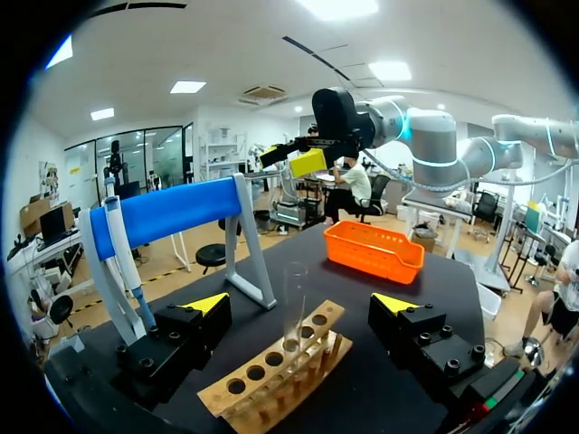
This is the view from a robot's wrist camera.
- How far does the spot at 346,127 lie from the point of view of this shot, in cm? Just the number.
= 24.7
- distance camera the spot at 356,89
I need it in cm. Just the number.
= 302.1
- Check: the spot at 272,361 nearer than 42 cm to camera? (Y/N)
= Y
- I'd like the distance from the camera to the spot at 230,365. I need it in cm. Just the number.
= 24.1
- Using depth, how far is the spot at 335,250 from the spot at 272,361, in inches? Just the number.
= 14.2
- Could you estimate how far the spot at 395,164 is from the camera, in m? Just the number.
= 4.443
